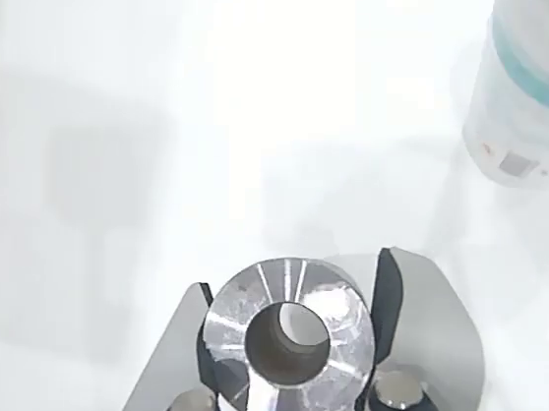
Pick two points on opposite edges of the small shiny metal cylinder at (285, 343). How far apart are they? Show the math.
Actual span ≈ 3.5 cm
Edge pixels: (205, 343), (374, 343)
Span in pixels = 374 - 205 = 169 px
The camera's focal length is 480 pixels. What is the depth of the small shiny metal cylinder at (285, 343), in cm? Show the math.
Distance from the camera = focal length × actual span / span in pixels = 480 × 3.5 / 169 = 9.9 cm
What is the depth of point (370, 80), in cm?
16.5
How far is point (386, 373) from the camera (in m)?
0.088
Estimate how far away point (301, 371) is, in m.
0.102
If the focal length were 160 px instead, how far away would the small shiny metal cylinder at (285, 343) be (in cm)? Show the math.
Distance from the camera = focal length × actual span / span in pixels = 160 × 3.5 / 169 = 3.3 cm
